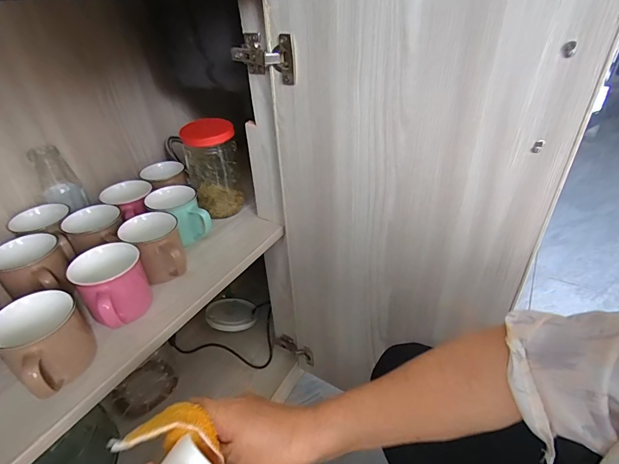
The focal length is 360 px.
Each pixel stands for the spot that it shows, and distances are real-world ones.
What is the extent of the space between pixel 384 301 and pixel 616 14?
47.4cm

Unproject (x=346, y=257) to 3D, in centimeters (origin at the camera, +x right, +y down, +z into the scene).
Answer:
(6.5, 4.5, 63.0)

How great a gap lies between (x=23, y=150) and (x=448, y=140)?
657 millimetres

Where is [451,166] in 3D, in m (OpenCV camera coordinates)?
(0.180, -0.083, 0.453)

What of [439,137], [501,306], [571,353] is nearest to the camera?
[571,353]

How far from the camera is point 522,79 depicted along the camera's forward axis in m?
0.36

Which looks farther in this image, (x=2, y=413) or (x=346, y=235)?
(x=346, y=235)

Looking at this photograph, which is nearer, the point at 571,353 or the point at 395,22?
the point at 571,353

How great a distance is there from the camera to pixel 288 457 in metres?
0.27

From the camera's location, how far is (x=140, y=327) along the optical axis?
526 mm

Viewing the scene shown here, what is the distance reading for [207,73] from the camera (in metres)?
0.63

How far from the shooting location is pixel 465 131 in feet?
1.39

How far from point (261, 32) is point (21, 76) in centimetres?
38.9

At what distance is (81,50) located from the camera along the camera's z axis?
61.9cm

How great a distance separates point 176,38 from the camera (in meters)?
0.59

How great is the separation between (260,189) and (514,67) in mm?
445

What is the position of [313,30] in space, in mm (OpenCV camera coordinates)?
(5, -254, 451)

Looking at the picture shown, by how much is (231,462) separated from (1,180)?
1.925 ft

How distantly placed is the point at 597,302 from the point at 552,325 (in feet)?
3.33

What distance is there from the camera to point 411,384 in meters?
0.31

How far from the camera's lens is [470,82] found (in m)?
0.39

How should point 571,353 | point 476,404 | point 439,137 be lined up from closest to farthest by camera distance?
point 571,353 → point 476,404 → point 439,137

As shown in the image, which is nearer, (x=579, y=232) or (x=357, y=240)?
(x=357, y=240)
